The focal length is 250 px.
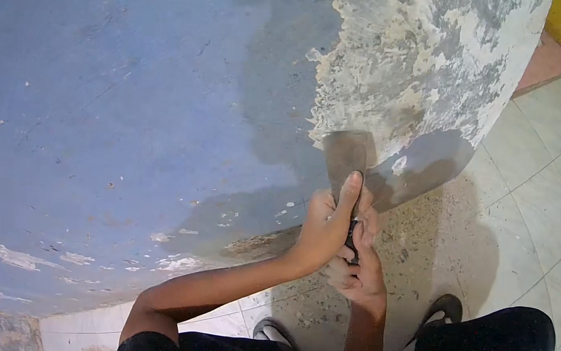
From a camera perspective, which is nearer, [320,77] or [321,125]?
[320,77]

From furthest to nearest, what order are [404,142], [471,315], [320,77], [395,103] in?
[471,315] → [404,142] → [395,103] → [320,77]

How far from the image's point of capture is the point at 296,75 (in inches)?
7.22

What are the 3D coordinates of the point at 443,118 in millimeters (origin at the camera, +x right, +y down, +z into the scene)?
(235, -87, 294)

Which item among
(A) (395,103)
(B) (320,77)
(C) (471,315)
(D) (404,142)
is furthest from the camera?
(C) (471,315)

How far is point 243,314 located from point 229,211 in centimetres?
45.0

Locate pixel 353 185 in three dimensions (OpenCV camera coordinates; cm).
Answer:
(8.0, 1.0, 26.3)

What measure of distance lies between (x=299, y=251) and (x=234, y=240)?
0.821 ft

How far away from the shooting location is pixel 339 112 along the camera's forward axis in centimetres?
23.7

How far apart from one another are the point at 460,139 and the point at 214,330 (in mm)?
832

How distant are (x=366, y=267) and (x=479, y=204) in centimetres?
55.0

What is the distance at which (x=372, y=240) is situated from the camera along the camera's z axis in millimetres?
264

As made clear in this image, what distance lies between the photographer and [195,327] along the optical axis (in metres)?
0.665

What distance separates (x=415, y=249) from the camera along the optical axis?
1.882 ft

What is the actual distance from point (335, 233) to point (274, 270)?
8.6cm

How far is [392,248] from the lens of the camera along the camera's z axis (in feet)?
1.955

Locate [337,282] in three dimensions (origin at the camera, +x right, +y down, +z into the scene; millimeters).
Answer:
(75, 143, 300)

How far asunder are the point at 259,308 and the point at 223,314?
126 mm

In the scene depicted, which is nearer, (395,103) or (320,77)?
(320,77)

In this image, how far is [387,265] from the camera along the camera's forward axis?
0.579 meters

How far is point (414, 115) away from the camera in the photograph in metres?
0.274

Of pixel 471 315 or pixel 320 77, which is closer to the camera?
pixel 320 77

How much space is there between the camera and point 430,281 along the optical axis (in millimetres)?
522
